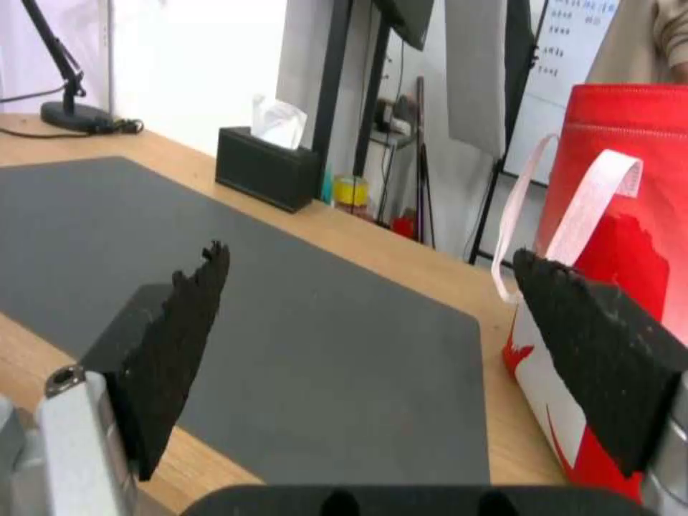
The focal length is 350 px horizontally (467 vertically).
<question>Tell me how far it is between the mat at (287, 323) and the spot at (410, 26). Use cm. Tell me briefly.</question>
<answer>Roughly 117.8 cm in a straight line.</answer>
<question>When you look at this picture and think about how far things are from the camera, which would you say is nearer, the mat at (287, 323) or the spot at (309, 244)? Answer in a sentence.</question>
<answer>The mat at (287, 323) sits closer.</answer>
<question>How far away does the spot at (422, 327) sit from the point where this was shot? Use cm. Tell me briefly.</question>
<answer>Approximately 52.0 cm.</answer>
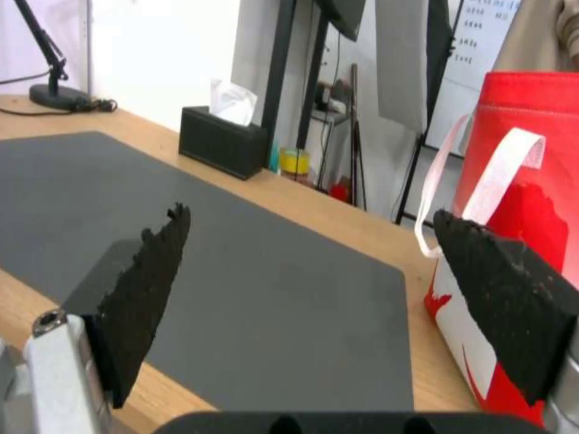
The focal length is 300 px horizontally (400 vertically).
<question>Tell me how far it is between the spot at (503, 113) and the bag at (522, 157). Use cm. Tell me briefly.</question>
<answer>Roughly 4.6 cm in a straight line.</answer>
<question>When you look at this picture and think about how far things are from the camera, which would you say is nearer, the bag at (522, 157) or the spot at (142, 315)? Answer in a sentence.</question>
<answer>The spot at (142, 315) sits closer.</answer>
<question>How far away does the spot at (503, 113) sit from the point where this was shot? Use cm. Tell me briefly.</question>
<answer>Approximately 28.5 cm.</answer>
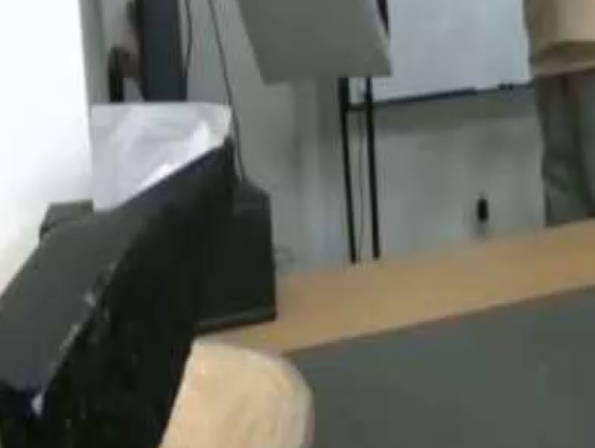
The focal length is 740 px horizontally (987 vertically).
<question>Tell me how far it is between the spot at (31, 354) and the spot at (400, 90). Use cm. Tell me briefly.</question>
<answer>Roughly 301.2 cm in a straight line.</answer>
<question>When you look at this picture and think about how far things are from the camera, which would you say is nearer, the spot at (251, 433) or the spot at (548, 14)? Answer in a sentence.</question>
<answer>The spot at (251, 433) sits closer.</answer>
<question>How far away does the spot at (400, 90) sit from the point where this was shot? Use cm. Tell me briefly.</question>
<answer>Approximately 303.5 cm.</answer>
